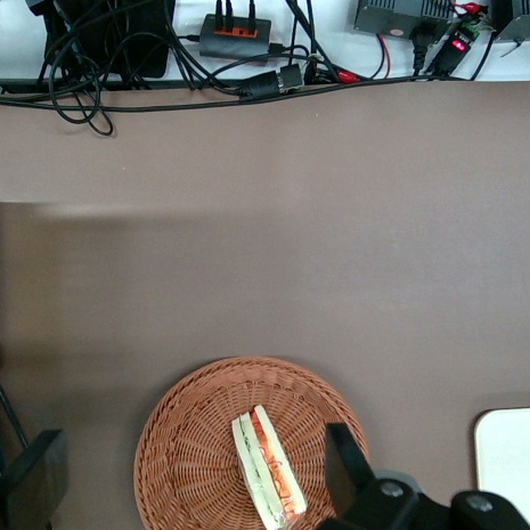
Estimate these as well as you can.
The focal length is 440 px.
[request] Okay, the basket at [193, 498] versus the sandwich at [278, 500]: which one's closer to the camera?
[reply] the sandwich
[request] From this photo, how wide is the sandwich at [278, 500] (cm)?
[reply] 5.4 cm
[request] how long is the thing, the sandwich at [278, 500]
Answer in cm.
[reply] 14.2 cm
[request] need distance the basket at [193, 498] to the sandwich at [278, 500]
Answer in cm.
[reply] 15.7 cm
